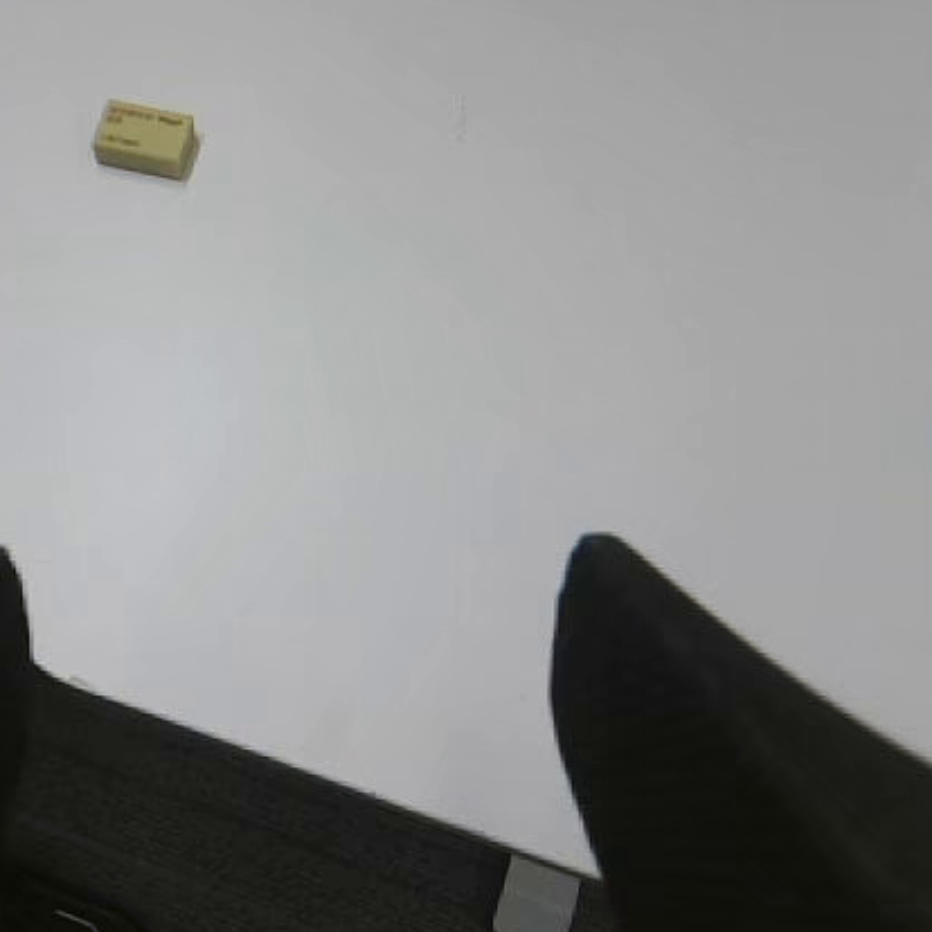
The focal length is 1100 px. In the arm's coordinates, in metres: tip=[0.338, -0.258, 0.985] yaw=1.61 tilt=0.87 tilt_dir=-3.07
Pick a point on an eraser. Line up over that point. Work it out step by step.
Eraser: pixel (140, 138)
Where the gripper would land: (329, 883)
Error right in the picture ≈ -0.057 m
Error up in the picture ≈ 0.216 m
Picture right, in the arm's axes = (cos(yaw), sin(yaw)) = (cos(1.61), sin(1.61)) = (-0.039, 0.999)
Picture up, in the arm's axes = (-sin(yaw), cos(yaw)) = (-0.999, -0.039)
Move = error right × picture right + error up × picture up = -0.057 × (-0.039, 0.999) + 0.216 × (-0.999, -0.039) = (-0.214, -0.065) m
Goal = tip + move = (0.338, -0.258) + (-0.214, -0.065) = (0.124, -0.323) m
Length of the move = √((-0.214)² + (-0.065)²) = 0.224 m
Lined up before the move (within 0.02 m)? 0.224 ≥ 0.02, so no
